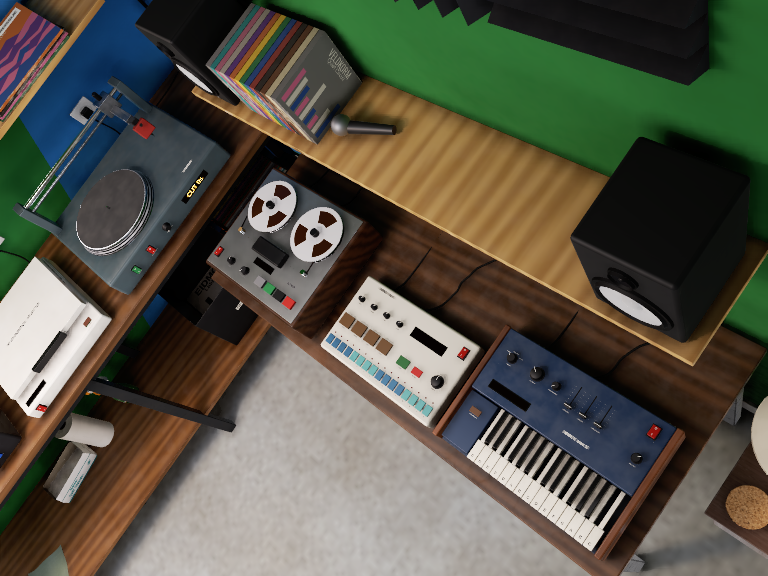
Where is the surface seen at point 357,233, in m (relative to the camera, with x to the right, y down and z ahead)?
(-0.076, -0.157, 1.990)

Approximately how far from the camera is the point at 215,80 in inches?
67.58

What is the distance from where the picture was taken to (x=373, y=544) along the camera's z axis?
100.78 inches

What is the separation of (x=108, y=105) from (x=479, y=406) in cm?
159.7

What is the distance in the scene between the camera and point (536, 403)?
165.2 cm

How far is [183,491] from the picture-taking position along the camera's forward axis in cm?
299.6

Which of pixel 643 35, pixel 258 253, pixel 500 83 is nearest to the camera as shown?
pixel 643 35

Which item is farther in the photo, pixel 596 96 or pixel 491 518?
pixel 491 518

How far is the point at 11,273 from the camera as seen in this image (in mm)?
2570

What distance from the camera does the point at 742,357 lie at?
1.57 metres

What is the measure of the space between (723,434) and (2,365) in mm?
2371

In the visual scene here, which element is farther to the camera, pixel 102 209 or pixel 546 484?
pixel 102 209

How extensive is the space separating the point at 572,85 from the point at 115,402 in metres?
2.60

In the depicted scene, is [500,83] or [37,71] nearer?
[500,83]

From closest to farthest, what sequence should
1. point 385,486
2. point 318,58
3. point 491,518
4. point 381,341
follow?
point 318,58
point 381,341
point 491,518
point 385,486

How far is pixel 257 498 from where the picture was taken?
9.291ft

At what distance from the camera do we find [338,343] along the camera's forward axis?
6.435 ft

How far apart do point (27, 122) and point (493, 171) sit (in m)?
1.76

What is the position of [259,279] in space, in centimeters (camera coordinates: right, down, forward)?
(-37.2, -2.5, 206.3)

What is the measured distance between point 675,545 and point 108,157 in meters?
2.29

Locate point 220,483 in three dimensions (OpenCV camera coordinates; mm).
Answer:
(-695, 831, 2932)

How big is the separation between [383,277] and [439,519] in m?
0.99

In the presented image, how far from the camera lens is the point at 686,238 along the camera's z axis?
3.068 ft
